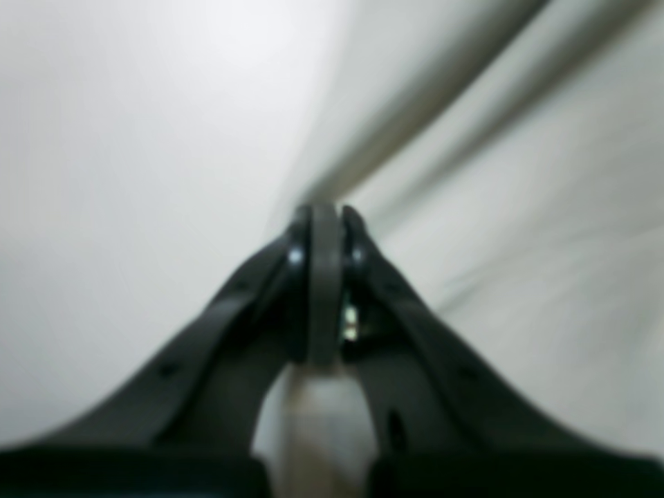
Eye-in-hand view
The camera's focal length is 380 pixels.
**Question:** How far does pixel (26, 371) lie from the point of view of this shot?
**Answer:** Roughly 0.120 m from the viewpoint.

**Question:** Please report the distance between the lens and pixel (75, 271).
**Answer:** The depth is 0.116 m.

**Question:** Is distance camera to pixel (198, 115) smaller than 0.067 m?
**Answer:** no

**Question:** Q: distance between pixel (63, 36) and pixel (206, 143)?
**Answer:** About 0.051 m apart.

